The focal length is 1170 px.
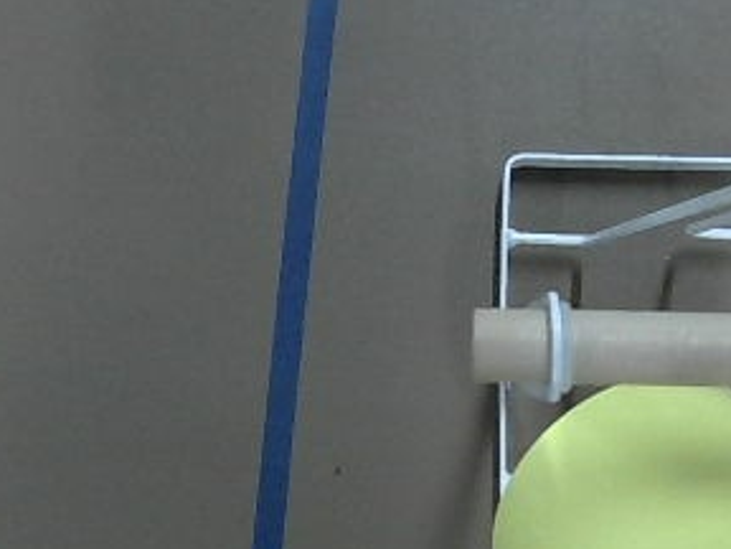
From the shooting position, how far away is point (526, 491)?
0.268m

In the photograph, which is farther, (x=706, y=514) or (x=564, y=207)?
(x=564, y=207)

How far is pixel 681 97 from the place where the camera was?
1.263 feet

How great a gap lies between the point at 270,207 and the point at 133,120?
5.6cm

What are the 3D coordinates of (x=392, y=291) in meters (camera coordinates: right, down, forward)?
(0.009, 0.005, 0.387)

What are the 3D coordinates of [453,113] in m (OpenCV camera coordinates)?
(0.029, -0.054, 0.391)

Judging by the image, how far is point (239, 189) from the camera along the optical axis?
1.295 feet

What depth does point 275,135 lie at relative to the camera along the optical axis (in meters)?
0.395

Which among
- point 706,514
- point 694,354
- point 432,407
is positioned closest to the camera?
point 694,354

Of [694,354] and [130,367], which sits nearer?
[694,354]

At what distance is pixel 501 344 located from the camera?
0.687ft

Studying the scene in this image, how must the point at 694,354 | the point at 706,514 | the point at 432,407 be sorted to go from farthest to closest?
the point at 432,407 → the point at 706,514 → the point at 694,354

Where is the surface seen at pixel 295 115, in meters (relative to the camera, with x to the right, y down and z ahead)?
(-0.023, -0.053, 0.396)

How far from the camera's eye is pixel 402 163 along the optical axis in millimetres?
391

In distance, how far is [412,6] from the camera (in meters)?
0.396

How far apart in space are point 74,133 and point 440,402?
0.504 feet

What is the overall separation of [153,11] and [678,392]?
0.228m

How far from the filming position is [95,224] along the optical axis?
39.8 cm

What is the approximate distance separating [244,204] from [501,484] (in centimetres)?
12.5

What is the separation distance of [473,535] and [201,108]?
0.552 ft

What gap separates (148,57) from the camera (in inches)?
15.82

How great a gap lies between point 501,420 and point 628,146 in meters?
0.099
